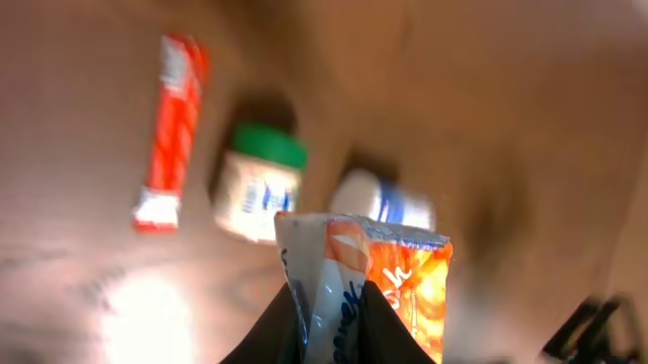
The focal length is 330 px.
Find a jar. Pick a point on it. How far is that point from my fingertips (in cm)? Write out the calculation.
Where the fingertips would meet: at (323, 298), depth ≈ 9.5 cm
Jar: at (266, 157), depth ≈ 25.0 cm
Forward = object depth - fingertip depth = 25.0 - 9.5 = 15.5 cm
Right of the fingertips ≈ -4.4 cm
Down from the fingertips ≈ -5.3 cm
Distance = √(forward² + right² + down²) = √(15.5² + (-4.4)² + (-5.3)²) = 17.0 cm
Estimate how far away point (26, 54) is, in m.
0.221
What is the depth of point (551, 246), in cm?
61.4
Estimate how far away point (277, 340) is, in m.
0.062
